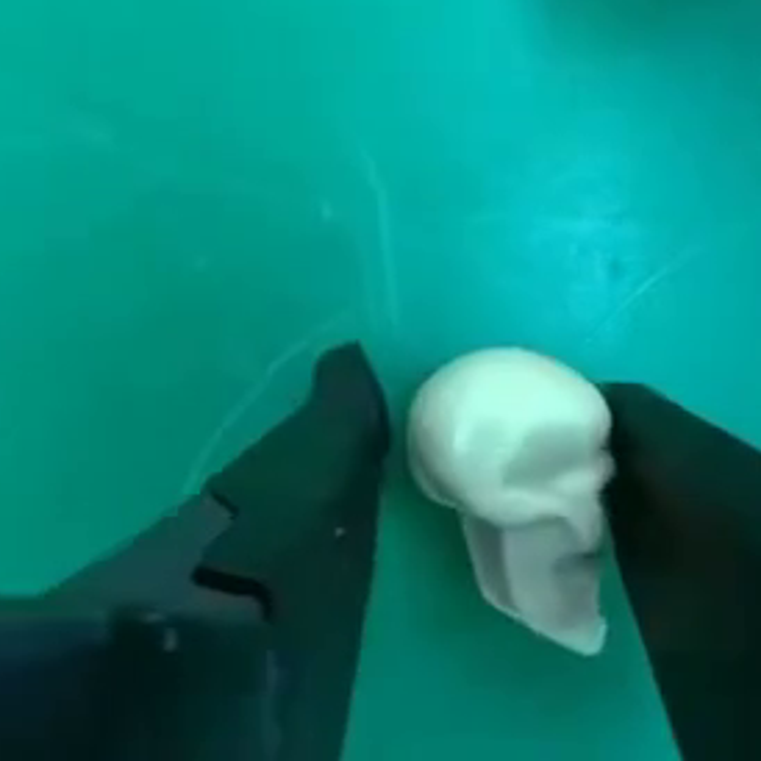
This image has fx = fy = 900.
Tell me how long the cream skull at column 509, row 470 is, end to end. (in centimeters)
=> 2.8 cm
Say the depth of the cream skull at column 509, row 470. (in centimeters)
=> 9.0 cm
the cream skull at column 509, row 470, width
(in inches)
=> 0.7 in
